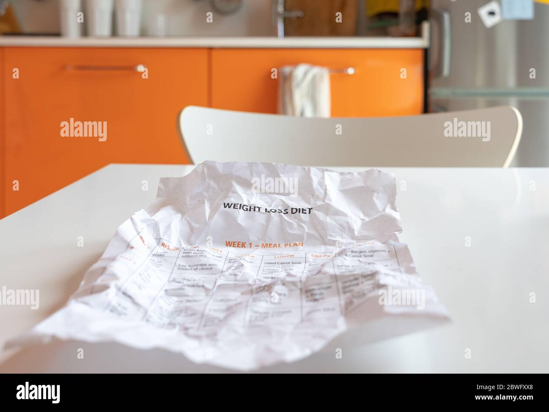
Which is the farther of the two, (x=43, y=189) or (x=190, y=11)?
(x=190, y=11)

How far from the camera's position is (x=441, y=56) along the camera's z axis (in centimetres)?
219

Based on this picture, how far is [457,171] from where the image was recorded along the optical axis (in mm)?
749

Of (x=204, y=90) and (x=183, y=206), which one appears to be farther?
(x=204, y=90)

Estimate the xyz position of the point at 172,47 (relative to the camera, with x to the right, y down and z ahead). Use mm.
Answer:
(-411, -638, 2174)

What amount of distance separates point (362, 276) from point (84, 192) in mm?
423

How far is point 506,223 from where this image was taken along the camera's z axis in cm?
48

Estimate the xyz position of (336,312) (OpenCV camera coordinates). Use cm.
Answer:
(3, 5, 26)

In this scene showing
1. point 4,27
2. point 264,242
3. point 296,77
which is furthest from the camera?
point 4,27

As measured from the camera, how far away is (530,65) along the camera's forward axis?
220 cm

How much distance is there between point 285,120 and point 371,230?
0.74 m

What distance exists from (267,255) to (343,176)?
0.47 ft

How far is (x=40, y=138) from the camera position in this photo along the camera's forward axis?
7.24 ft

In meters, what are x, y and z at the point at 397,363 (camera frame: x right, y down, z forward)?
(0.06, 0.07, 0.24)

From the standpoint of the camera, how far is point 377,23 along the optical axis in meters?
2.49

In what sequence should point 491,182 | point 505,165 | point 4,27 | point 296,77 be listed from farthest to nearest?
point 4,27, point 296,77, point 505,165, point 491,182

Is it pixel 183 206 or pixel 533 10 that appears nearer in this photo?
pixel 183 206

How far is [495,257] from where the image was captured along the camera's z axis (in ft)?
1.27

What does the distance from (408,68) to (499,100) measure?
395 mm

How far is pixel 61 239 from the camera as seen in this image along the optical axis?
17.2 inches

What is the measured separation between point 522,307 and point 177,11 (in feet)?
8.53

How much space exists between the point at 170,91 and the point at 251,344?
6.82ft
